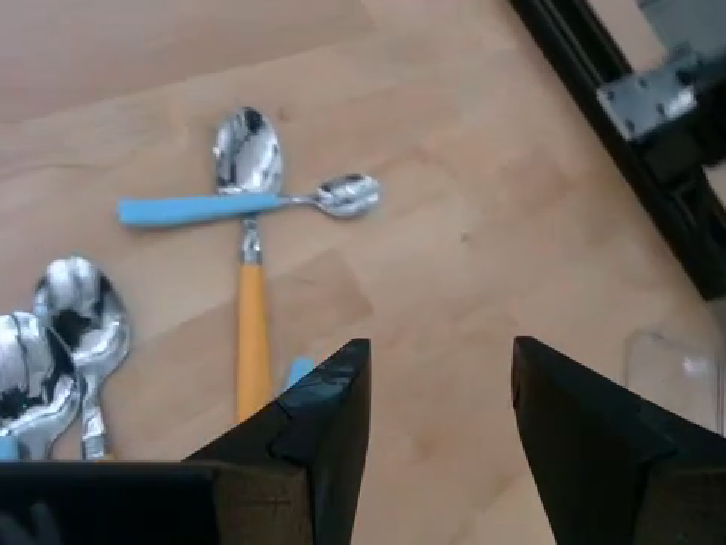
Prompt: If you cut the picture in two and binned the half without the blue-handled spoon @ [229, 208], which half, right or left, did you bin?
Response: right

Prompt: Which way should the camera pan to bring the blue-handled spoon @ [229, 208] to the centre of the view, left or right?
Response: left

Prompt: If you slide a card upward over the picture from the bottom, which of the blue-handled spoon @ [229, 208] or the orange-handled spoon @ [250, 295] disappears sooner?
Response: the orange-handled spoon

